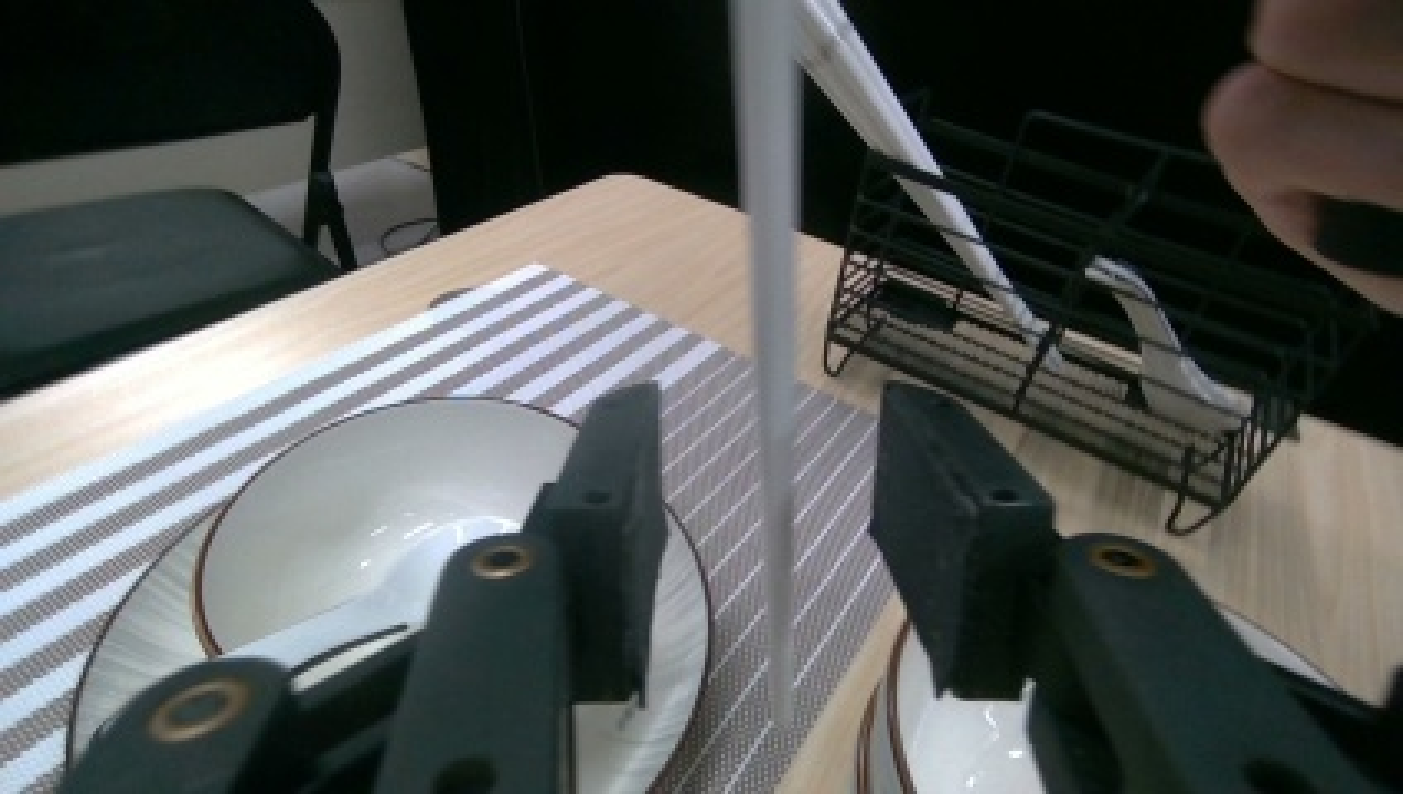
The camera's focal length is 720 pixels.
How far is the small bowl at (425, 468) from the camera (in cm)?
23.2
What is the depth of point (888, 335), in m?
0.43
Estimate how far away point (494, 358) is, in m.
0.39
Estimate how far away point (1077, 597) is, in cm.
6.5
